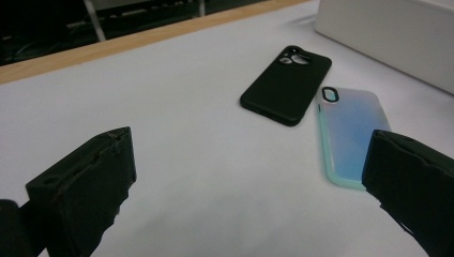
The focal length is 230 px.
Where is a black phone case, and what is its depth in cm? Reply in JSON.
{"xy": [277, 96], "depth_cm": 28.6}
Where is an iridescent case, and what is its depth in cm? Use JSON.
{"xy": [352, 116], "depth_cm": 27.6}
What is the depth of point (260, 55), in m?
0.372
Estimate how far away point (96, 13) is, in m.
1.448
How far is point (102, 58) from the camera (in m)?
0.357
